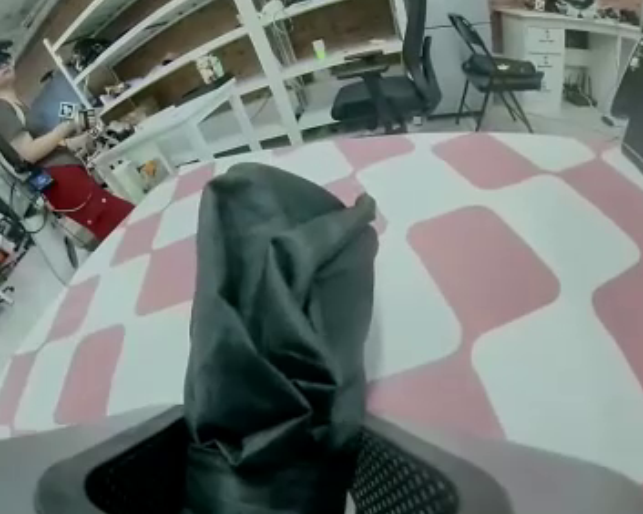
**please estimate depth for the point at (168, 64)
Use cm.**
192.6 centimetres

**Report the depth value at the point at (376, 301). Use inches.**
6.2 inches

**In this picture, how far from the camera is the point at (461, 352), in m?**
0.126 metres

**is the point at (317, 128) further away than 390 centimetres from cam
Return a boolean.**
False

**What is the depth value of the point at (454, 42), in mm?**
1652 millimetres

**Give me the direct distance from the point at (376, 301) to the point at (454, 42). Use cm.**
233.0 centimetres

